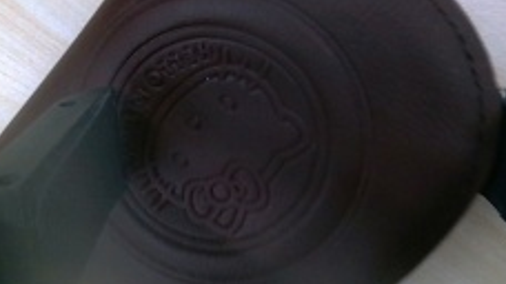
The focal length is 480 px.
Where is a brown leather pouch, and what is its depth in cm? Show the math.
Position in the image: (285, 52)
Opposite edges: (90, 22), (409, 269)
Apparent span = √((409 - 90)² + (269 - 22)²) = 403 px
True span ≈ 8.5 cm
Depth = focal length · true span / apparent span = 480 · 8.5 / 403 = 10.1 cm
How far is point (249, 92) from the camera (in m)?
0.098
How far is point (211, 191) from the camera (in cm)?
10.3
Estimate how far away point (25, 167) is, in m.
0.066
